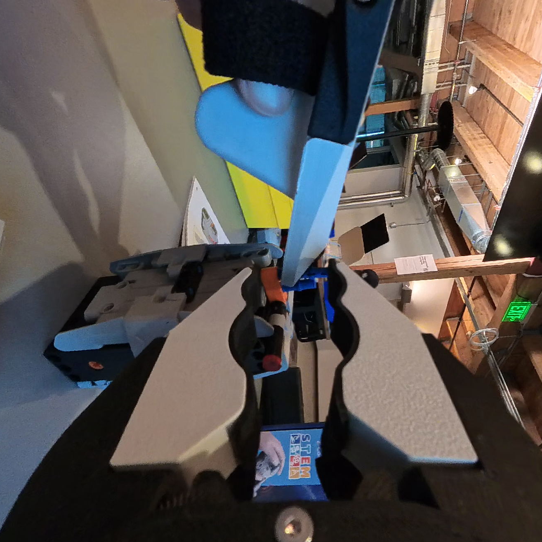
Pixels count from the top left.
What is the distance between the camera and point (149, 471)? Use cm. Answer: 6.1 centimetres
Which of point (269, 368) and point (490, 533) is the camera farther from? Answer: point (269, 368)
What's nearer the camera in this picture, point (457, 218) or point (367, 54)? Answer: point (367, 54)
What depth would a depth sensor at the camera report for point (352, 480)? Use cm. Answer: 22.8 centimetres
